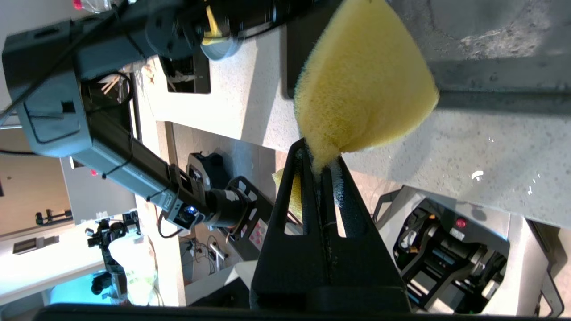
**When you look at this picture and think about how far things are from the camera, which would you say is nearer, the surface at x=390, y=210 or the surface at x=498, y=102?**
The surface at x=498, y=102.

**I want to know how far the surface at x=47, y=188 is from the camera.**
Roughly 261.9 centimeters.

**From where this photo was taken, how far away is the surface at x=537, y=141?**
Roughly 26.4 centimeters.

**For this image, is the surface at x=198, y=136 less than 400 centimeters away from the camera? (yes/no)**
Yes.

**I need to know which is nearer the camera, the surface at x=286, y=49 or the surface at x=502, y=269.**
The surface at x=286, y=49.

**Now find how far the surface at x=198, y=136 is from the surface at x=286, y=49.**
Roughly 253.0 centimeters.

